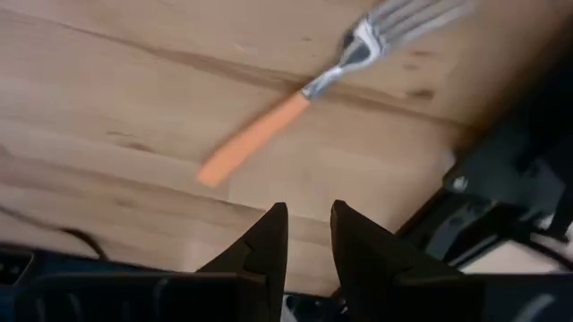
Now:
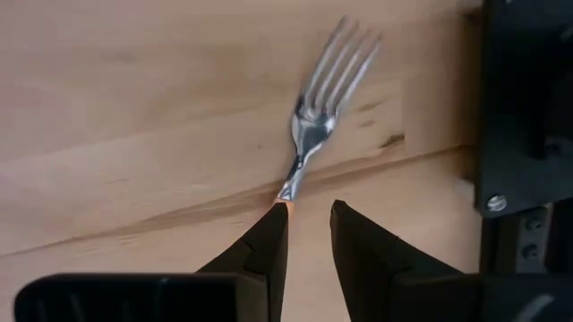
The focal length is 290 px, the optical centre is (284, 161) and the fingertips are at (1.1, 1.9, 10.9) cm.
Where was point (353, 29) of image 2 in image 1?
out of view
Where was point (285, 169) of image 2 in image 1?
[319, 69]
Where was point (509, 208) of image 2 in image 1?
[465, 191]
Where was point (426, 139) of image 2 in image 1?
[449, 107]
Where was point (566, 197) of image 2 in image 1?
[510, 203]
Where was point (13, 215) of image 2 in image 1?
out of view
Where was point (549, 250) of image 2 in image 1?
[468, 227]
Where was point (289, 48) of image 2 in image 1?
out of view
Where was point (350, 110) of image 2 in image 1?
[406, 48]
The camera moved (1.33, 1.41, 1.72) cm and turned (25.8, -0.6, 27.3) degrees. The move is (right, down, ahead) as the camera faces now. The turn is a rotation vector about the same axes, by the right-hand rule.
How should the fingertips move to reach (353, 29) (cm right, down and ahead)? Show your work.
Match in image 1: out of view, so can't triangulate
Depth ≈ 13.9 cm
Right of the camera = (x - centre x) × depth / focal length = (353 - 284) × 13.9 / 290 = 3.3 cm
Down from the camera = (y - centre y) × depth / focal length = (29 - 161) × 13.9 / 290 = -6.3 cm
From the fingertips = (right, down, depth) - fingertips = (3.3, -6.3, 13.9) - (1.1, 1.9, 10.9) = (2.2, -8.2, 3.0) cm
If I closed now, would that point be between the fingertips? no
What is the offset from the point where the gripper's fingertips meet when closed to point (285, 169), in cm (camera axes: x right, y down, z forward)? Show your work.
Match in image 1: (319, 69)
Lens distortion: small
Without the rotation = (319, 69) rotated by (-25.8, 0.6, -27.3) degrees = (306, 192)
Shift in y = 192 - 169 = 23 px
Pixels from centre = 192 - 161 = 31 px
Depth = (focal length × move down - pixels from centre × move ahead) / shift = (290 × 1.41 - 31 × 1.72) / 23 = (408.9 - 53.32) / 23 = 355.58 / 23 = 15.5 cm
Right of the camera = (x - centre x) × depth / focal length = (285 - 284) × 15.5 / 290 = 0.1 cm
Down from the camera = (y - centre y) × depth / focal length = (169 - 161) × 15.5 / 290 = 0.4 cm
From the fingertips = (right, down, depth) - fingertips = (0.1, 0.4, 15.5) - (1.1, 1.9, 10.9) = (-1.0, -1.5, 4.6) cm
If I closed now, would that point be between the fingertips? no
